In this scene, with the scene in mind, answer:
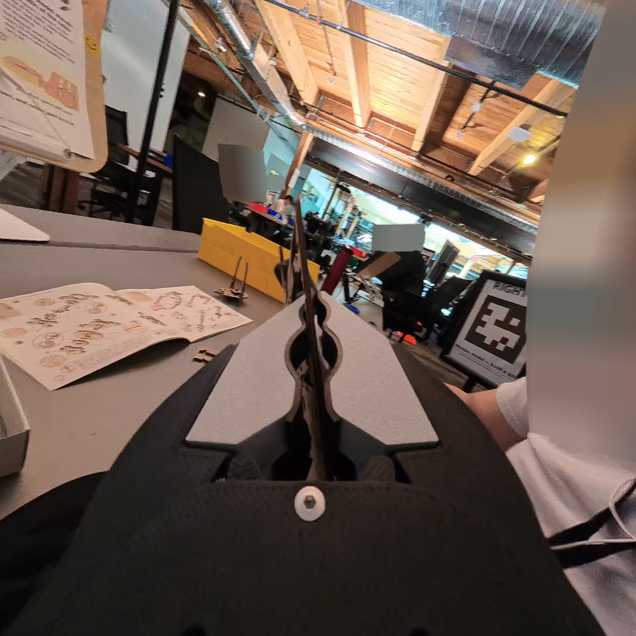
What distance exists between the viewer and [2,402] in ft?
0.559

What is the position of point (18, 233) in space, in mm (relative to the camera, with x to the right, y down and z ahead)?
(-444, -126, 396)

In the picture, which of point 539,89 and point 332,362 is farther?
point 539,89

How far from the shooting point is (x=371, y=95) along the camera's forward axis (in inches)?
193.40

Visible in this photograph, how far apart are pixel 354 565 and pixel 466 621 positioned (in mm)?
16

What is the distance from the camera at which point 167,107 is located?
181.60 inches

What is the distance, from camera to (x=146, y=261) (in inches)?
20.64

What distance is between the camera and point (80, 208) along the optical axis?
279.7cm

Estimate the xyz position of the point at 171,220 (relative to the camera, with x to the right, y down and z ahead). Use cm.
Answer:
(-238.2, -158.2, 432.6)

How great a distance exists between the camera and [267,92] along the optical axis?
4872 mm

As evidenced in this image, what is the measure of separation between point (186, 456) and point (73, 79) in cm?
58.7

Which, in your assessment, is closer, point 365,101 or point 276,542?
point 276,542

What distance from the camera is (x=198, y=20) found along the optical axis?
4226 mm

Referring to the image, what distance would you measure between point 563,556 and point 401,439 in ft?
0.898

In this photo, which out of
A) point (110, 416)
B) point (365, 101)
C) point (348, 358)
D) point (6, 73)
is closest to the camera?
point (348, 358)

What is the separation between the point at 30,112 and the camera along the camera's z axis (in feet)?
1.113

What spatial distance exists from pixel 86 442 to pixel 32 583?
0.293 feet
